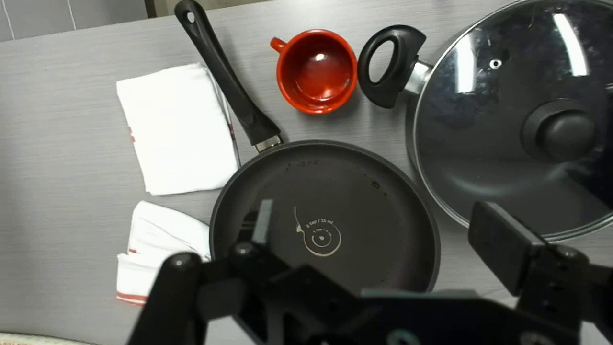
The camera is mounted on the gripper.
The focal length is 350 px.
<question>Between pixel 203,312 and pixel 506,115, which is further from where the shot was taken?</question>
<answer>pixel 506,115</answer>
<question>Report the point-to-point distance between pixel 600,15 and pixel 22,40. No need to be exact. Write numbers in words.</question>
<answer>seventy-one centimetres</answer>
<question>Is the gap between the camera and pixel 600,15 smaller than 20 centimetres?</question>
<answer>no</answer>
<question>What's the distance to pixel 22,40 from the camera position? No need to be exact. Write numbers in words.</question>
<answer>fifty-one centimetres</answer>
